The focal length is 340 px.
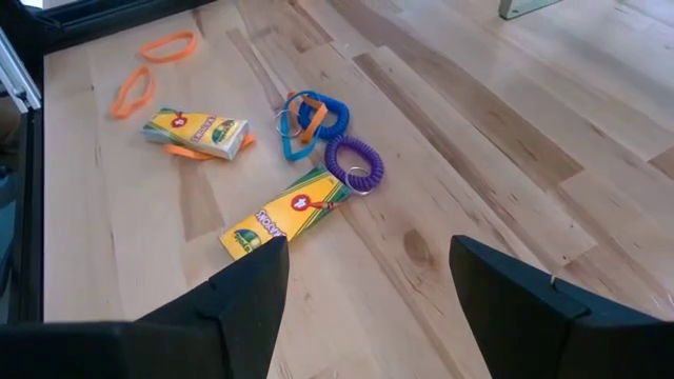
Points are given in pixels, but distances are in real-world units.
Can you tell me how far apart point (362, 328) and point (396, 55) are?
284 millimetres

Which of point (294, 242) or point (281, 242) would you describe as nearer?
point (281, 242)

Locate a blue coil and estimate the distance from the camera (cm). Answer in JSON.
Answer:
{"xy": [311, 119], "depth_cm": 31.4}

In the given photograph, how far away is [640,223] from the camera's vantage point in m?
0.239

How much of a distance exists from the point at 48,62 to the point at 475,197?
1.682 feet

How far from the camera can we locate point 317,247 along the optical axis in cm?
24.8

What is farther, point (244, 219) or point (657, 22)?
point (657, 22)

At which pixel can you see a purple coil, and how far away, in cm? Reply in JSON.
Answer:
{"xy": [354, 163], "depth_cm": 28.7}

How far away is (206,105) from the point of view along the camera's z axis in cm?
34.5

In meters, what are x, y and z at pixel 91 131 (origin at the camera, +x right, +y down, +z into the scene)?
(-0.254, -0.058, 0.337)

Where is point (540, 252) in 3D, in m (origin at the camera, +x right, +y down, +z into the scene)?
(0.135, 0.044, 0.233)

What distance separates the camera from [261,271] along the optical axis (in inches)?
3.07

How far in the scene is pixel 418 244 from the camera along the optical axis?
243mm

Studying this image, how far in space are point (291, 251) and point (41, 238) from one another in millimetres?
205

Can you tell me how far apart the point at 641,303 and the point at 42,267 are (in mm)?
416

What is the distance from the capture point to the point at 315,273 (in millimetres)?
237

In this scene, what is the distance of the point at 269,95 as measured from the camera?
34.8 cm

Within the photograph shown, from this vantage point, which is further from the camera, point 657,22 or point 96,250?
point 657,22

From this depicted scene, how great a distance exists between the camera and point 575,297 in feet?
0.216
